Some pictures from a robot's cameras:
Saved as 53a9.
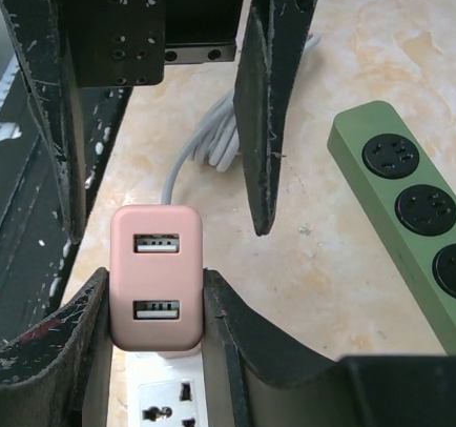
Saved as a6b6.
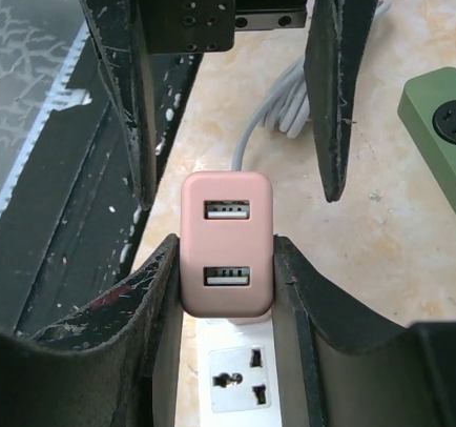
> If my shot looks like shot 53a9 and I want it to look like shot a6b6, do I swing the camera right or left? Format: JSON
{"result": "left"}
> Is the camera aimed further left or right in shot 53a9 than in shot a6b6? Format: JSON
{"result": "right"}
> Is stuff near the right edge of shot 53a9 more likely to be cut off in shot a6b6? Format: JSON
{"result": "yes"}
